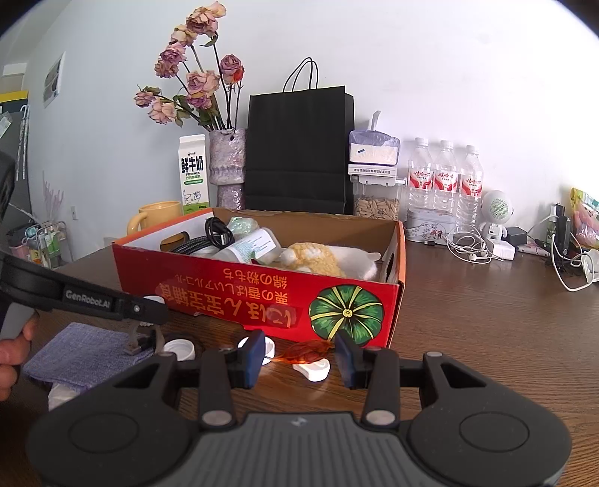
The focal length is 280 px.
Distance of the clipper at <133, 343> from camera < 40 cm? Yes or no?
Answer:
Yes.
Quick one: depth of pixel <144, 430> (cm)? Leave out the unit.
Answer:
4.6
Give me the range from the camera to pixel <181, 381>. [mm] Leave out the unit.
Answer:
83
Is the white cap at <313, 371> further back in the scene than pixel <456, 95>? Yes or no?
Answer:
No.
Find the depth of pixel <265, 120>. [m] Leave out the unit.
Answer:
0.597
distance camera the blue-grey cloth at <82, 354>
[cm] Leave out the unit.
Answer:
18.8
